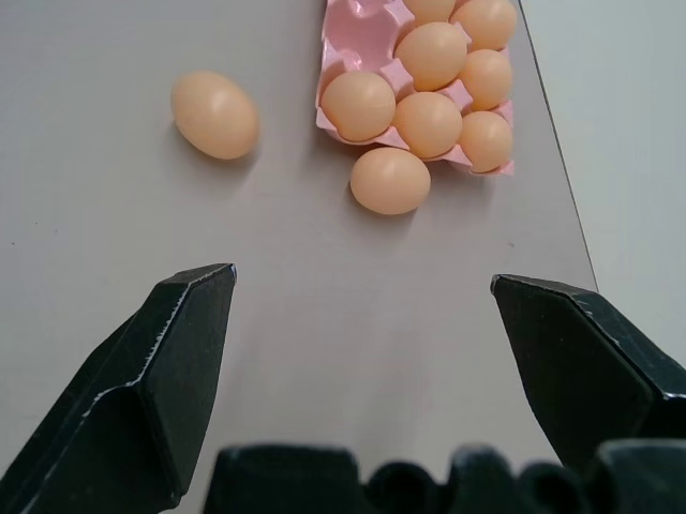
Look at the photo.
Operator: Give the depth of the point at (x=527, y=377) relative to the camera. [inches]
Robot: approx. 3.5in
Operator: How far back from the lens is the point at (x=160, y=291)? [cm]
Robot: approx. 7.2cm
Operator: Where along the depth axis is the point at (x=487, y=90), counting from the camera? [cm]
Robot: approx. 27.6cm
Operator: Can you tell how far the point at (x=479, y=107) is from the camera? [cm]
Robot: approx. 27.9cm
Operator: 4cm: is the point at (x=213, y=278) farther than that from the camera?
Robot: yep
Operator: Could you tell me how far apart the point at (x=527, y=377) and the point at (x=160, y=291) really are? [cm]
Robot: approx. 7.4cm
